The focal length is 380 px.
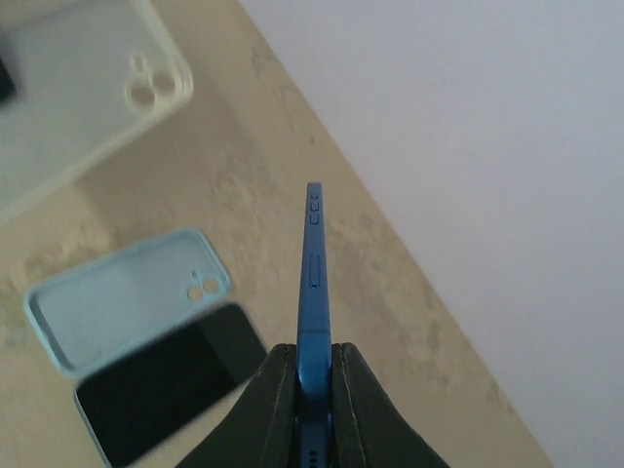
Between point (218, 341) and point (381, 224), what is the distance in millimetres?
295

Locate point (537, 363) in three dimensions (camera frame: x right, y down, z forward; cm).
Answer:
(29.2, 17.0, 48.9)

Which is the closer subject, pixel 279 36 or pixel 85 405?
pixel 85 405

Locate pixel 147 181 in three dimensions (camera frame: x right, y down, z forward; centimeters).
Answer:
(-16.1, -4.9, 37.2)

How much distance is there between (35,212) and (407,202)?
41.7cm

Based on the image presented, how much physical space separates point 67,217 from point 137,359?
0.437 feet

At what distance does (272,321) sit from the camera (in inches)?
15.13

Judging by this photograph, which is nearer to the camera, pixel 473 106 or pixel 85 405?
pixel 85 405

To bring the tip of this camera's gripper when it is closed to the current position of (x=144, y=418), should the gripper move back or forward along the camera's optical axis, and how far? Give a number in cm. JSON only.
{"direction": "forward", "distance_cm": 18.7}

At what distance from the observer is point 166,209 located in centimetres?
37.2

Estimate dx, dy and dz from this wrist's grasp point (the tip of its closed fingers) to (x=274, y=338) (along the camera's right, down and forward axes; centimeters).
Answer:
(-3.8, 7.2, 28.2)

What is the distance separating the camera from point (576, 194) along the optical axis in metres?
0.389

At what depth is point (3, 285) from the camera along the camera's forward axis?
0.904 feet

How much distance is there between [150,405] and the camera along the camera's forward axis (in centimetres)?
28.8

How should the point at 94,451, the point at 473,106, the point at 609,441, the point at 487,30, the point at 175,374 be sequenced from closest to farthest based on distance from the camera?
the point at 94,451, the point at 175,374, the point at 487,30, the point at 473,106, the point at 609,441

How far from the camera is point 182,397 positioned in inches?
11.90

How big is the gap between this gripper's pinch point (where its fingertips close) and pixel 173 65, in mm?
234

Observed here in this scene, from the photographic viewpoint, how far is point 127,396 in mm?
283

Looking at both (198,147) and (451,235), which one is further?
(451,235)

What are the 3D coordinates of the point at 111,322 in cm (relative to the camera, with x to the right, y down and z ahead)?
(-15.9, 7.2, 30.1)

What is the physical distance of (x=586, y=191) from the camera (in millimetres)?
382

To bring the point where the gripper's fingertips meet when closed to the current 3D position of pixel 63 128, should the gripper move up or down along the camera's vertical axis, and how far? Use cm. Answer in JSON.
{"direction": "up", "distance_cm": 9.1}

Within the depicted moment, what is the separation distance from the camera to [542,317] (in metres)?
0.462

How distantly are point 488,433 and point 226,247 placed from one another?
1.345 feet

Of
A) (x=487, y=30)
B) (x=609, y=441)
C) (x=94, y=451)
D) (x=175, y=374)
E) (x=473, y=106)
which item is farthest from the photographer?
(x=609, y=441)

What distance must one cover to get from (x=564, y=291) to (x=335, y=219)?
0.278 m

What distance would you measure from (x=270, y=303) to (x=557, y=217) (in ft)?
1.053
